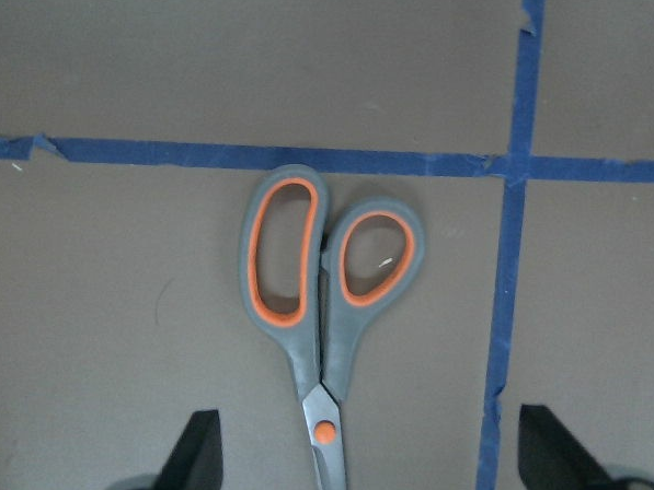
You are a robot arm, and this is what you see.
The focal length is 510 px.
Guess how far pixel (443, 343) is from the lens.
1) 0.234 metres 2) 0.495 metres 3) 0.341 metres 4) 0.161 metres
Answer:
1)
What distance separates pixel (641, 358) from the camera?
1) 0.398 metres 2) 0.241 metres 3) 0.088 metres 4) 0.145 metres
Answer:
2)
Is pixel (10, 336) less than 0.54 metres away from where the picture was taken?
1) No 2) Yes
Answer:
2)
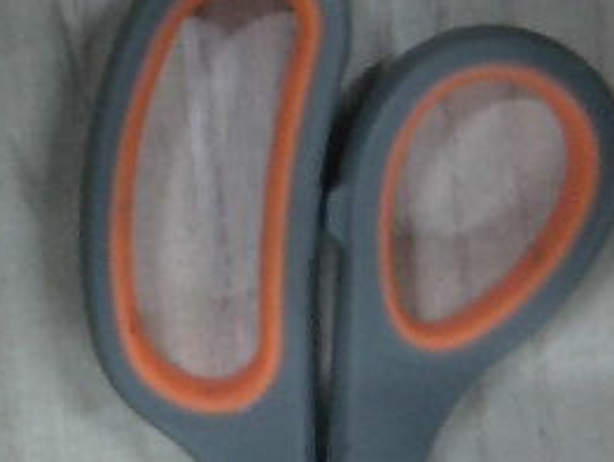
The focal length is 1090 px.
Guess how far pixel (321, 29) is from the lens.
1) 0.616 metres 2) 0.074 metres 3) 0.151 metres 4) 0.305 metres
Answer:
3)
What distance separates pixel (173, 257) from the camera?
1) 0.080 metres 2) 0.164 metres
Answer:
2)
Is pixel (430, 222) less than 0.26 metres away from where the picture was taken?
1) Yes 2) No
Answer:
1)
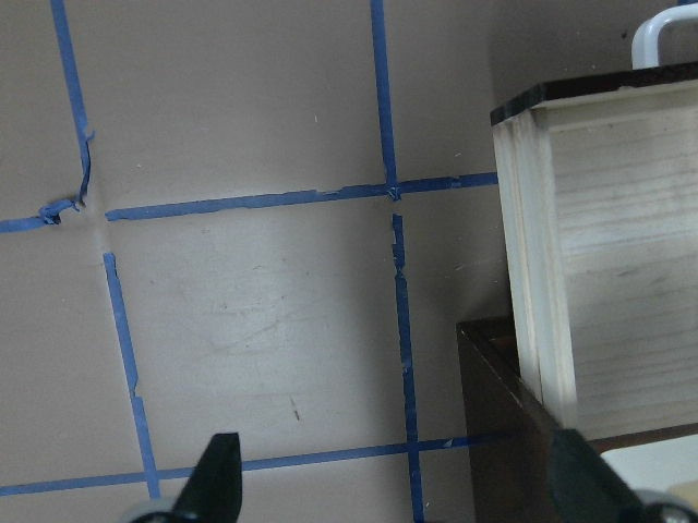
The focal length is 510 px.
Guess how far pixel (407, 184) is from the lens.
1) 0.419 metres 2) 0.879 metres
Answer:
1)
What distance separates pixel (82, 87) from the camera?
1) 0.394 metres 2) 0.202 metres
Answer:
1)
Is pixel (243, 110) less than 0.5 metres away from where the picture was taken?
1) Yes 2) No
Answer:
1)
